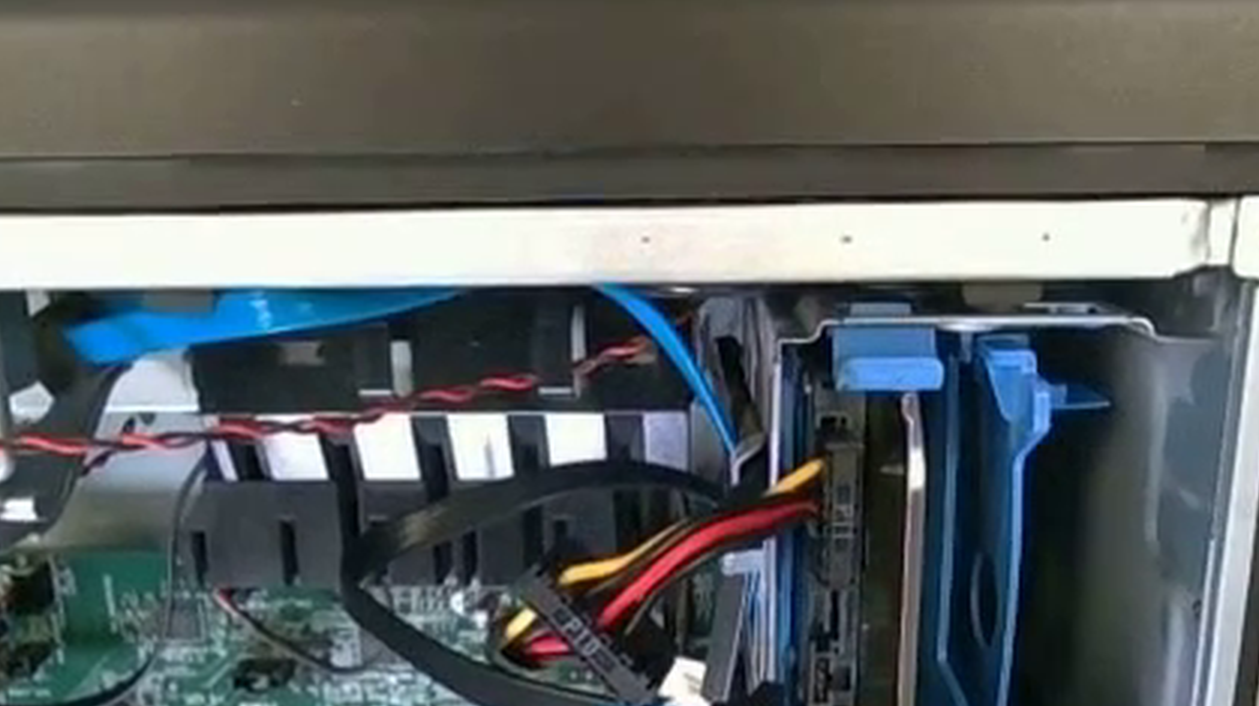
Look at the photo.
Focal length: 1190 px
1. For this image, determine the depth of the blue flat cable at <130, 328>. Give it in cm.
19.1 cm.
